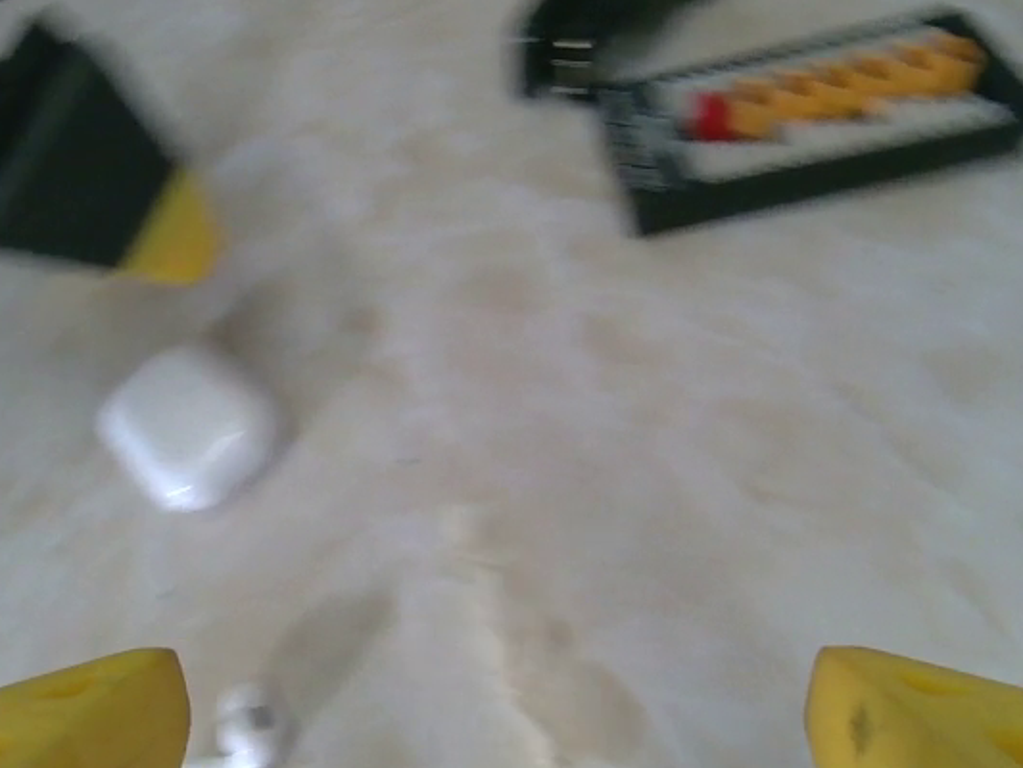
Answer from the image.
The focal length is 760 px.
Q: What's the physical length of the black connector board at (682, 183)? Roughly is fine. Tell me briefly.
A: 142 mm, roughly.
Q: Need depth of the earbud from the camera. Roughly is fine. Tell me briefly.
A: 192 mm, roughly.
